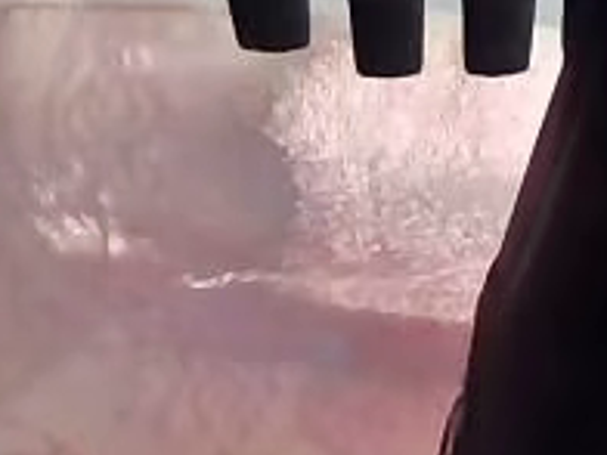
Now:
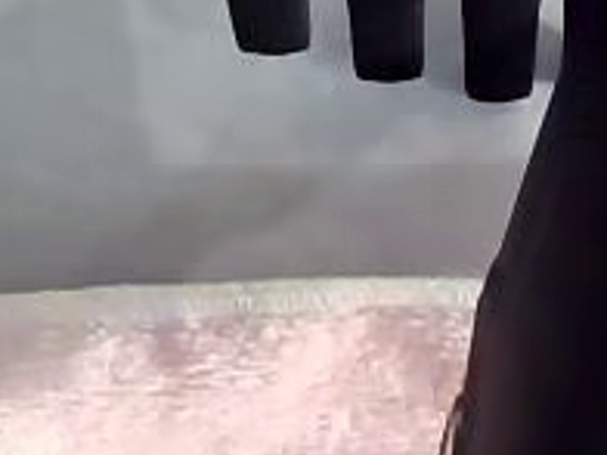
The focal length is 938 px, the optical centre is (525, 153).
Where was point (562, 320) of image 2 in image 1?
on the gripper
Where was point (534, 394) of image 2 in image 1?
on the gripper
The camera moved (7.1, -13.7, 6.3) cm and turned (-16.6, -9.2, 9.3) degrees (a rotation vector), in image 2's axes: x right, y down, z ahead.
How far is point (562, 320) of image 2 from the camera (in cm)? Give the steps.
Same point in image 1: it moves with the camera, so can't triangulate
Depth by eye: about 5.6 cm
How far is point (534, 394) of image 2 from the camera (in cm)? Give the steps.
Same point in image 1: it moves with the camera, so can't triangulate
Depth by eye: about 5.9 cm
